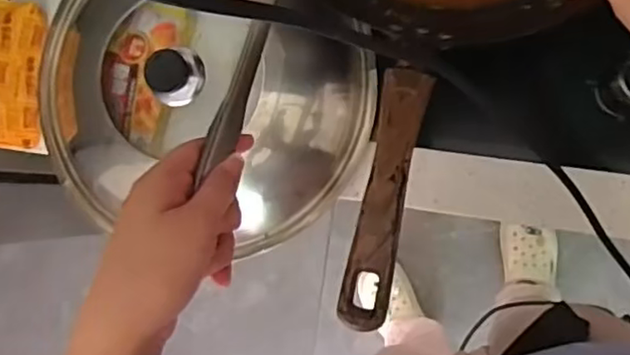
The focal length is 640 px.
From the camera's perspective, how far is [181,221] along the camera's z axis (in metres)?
0.32

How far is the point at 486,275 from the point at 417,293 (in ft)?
0.51

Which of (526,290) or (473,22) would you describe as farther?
(526,290)

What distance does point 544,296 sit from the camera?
1.26m

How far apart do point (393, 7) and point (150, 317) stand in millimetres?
311

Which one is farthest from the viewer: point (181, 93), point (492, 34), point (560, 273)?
point (560, 273)

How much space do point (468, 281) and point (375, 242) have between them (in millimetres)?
996

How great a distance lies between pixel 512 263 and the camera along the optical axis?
4.197 feet

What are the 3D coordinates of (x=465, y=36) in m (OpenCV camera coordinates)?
(0.109, -0.102, 0.460)

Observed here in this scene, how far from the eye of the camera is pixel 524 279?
4.173 ft

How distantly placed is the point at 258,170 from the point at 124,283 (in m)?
0.37

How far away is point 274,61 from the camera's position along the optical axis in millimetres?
614

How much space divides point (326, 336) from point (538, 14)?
108.8 cm

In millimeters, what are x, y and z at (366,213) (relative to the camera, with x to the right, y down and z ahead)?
(34, 23, 416)

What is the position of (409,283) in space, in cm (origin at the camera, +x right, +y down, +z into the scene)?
(20.8, 23.4, 139.6)

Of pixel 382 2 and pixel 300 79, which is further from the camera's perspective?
pixel 300 79

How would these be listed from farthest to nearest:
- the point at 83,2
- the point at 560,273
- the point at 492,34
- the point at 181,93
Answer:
1. the point at 560,273
2. the point at 83,2
3. the point at 181,93
4. the point at 492,34

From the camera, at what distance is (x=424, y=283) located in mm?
1388

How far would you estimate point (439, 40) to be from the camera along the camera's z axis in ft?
1.50

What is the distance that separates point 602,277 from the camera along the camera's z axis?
125.2 cm

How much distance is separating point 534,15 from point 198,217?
300 mm

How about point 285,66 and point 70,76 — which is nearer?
point 285,66

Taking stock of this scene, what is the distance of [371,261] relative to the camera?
407 millimetres
